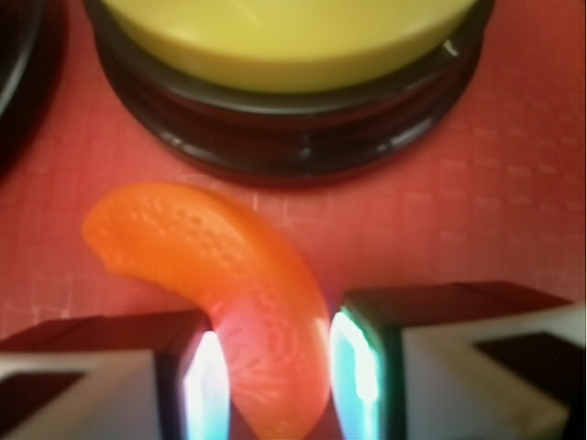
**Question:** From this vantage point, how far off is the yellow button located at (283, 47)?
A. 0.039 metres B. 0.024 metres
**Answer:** A

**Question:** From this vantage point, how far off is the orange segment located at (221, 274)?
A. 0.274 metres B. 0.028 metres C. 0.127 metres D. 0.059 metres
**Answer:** D

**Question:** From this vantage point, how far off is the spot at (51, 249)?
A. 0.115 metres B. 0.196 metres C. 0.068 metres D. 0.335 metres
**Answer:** C

